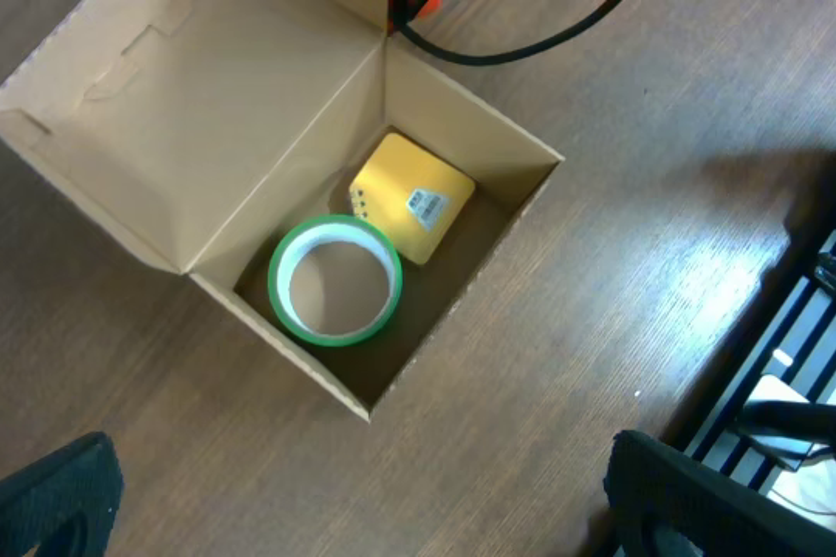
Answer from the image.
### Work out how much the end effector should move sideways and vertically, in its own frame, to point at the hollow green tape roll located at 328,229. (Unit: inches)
left: 1.1in, down: 1.9in

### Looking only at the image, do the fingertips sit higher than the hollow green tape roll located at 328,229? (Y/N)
N

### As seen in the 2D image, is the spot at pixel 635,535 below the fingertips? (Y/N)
Y

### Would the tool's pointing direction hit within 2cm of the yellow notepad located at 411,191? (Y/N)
N

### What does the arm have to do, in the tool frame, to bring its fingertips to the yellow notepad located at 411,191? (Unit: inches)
right: 1.2in, down: 1.4in, forward: 11.8in

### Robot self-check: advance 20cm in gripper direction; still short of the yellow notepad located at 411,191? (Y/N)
Y

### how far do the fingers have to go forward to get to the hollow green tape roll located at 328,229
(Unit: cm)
25.2cm

